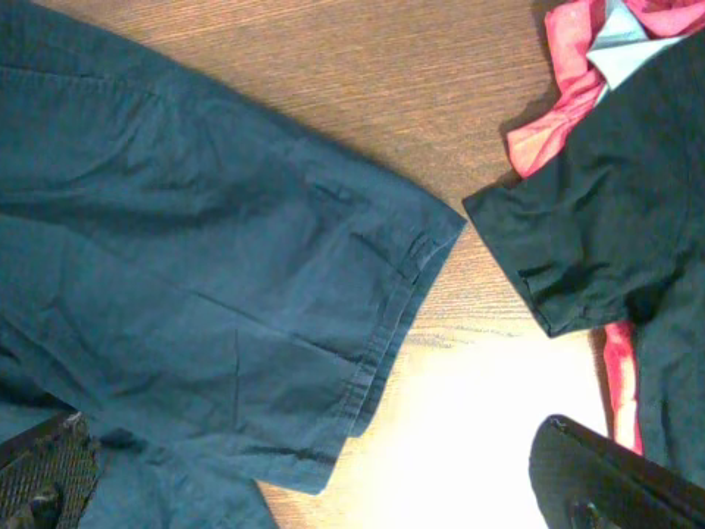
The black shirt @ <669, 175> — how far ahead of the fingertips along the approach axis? About 264mm.
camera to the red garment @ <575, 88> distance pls About 344mm.
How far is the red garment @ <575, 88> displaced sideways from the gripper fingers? Right 189mm.
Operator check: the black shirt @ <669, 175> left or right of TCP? Right.
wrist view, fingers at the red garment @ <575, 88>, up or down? Up.
